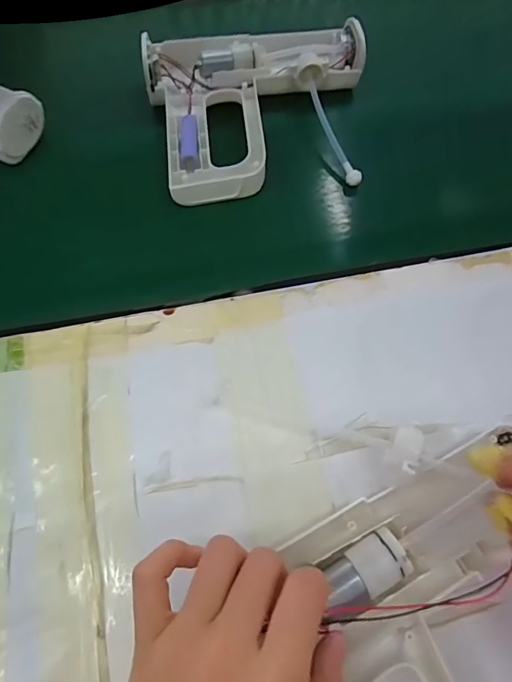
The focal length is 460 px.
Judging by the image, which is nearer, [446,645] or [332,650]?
[332,650]

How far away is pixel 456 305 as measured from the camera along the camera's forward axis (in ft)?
1.153

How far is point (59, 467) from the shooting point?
0.286 meters

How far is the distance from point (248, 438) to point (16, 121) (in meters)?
0.335

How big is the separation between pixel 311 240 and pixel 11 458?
33.4cm

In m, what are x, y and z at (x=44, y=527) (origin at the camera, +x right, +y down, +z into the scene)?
(-0.127, 0.112, 0.274)

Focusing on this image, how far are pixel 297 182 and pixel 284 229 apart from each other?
0.157 ft

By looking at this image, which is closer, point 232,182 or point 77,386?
point 77,386

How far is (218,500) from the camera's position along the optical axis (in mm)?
283

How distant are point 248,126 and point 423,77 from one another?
0.663 m

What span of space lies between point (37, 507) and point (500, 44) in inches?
38.12

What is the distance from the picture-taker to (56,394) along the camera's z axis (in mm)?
305

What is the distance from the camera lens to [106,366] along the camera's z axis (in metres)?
0.315

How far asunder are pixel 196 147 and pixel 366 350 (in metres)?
0.231

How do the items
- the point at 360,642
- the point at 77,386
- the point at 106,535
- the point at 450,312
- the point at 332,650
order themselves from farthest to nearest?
the point at 450,312, the point at 77,386, the point at 106,535, the point at 360,642, the point at 332,650

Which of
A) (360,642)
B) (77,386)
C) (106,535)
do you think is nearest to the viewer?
(360,642)

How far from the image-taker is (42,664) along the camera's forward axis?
0.808 ft

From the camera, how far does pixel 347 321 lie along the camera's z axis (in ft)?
1.116

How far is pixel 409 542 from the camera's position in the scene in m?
0.256

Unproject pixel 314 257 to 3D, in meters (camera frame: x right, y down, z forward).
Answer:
(0.061, -0.088, 0.479)

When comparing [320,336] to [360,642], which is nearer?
[360,642]

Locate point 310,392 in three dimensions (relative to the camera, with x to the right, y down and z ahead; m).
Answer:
(0.038, 0.035, 0.315)

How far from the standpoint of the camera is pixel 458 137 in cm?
93.8
